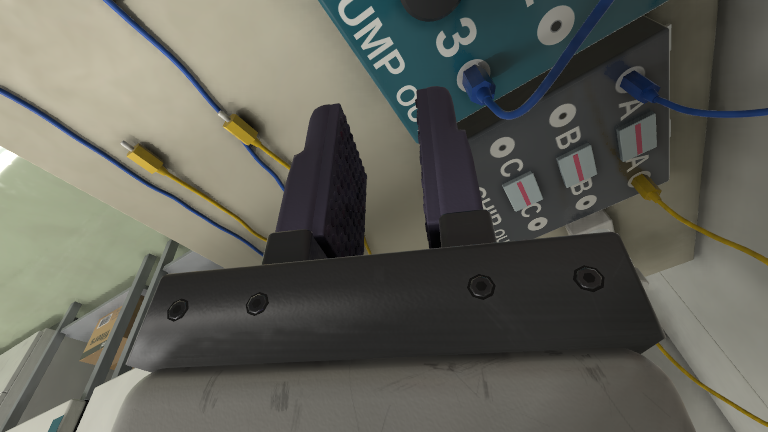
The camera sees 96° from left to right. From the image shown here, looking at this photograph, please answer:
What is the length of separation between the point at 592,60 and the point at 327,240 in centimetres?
26.6

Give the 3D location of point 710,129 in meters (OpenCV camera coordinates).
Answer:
(0.329, -0.087, 0.354)

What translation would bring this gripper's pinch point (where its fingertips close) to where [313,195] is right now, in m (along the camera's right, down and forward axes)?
(-0.020, 0.023, -0.036)

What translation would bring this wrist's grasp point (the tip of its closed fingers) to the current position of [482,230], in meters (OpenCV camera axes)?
(0.019, 0.031, -0.054)

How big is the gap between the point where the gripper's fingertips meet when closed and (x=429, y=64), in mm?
100

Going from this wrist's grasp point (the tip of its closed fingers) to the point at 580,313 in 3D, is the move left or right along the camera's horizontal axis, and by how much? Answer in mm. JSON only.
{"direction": "right", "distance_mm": 30}

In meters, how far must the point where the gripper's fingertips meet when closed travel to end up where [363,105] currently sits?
0.173

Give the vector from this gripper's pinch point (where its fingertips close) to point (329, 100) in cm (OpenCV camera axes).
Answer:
(-4.5, -6.5, 15.3)

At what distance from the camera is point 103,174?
0.307 metres

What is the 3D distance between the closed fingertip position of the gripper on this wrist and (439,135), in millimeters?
36

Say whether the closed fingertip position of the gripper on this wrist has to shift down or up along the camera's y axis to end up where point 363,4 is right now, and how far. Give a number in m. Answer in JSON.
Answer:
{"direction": "up", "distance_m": 0.079}

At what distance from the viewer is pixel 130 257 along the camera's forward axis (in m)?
1.549

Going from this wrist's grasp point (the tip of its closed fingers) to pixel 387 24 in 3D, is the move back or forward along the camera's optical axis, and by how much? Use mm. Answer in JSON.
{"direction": "forward", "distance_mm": 58}

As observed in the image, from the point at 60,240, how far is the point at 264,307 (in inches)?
74.11

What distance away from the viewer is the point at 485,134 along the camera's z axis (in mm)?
280

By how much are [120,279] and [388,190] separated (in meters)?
1.822

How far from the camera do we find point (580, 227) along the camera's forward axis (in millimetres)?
417

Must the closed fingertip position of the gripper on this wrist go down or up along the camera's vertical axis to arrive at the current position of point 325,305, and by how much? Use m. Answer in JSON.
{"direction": "down", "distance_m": 0.045}

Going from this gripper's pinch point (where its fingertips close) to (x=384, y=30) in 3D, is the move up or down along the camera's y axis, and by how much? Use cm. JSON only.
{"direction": "up", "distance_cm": 7.1}

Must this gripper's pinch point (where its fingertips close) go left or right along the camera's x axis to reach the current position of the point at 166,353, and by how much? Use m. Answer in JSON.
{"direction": "left", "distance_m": 0.043}
